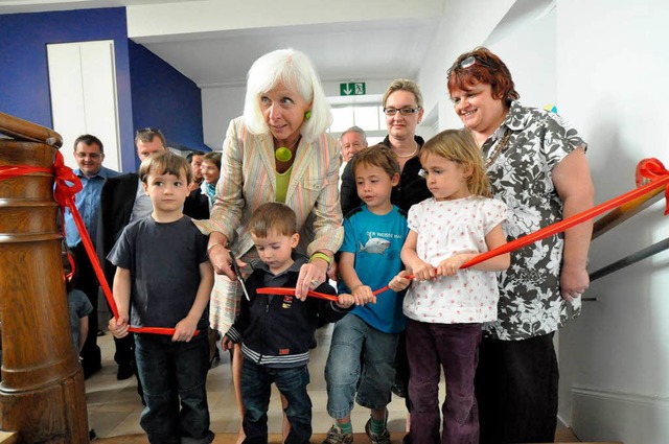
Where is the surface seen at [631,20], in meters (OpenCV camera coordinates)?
(1.07, -0.73, 1.49)

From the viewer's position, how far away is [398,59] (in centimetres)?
722

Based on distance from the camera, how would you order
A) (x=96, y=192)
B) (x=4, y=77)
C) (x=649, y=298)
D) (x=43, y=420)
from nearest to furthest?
(x=43, y=420) < (x=649, y=298) < (x=96, y=192) < (x=4, y=77)

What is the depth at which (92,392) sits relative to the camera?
9.32 ft

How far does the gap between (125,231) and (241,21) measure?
465 cm

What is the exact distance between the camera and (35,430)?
3.77 feet

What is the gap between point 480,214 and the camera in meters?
1.39

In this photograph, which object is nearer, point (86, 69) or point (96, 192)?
point (96, 192)

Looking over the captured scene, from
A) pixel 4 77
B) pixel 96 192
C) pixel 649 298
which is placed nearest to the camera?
pixel 649 298

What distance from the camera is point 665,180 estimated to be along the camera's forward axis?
1.23 metres

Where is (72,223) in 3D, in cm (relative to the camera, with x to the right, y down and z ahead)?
(-207, 1, 326)

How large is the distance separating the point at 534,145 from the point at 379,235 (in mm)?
641

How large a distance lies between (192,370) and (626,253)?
5.66ft

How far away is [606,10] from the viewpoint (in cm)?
164

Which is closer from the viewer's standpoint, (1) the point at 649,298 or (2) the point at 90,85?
(1) the point at 649,298

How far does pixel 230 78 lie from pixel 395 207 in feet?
23.6

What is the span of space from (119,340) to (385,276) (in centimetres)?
230

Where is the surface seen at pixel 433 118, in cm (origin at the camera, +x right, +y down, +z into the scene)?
(169, -177, 707)

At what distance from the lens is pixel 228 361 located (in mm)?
3350

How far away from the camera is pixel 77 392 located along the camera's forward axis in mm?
1237

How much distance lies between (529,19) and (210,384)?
352 centimetres

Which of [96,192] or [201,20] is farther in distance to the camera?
[201,20]

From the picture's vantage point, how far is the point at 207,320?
1.68 metres
